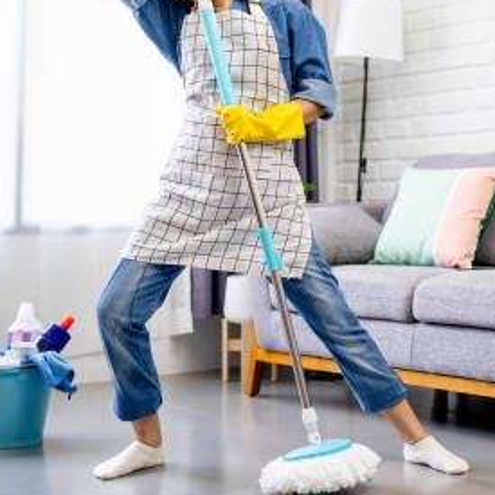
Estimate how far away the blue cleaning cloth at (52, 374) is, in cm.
265.8
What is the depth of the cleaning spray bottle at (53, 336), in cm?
278.1
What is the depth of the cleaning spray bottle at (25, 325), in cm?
277.9
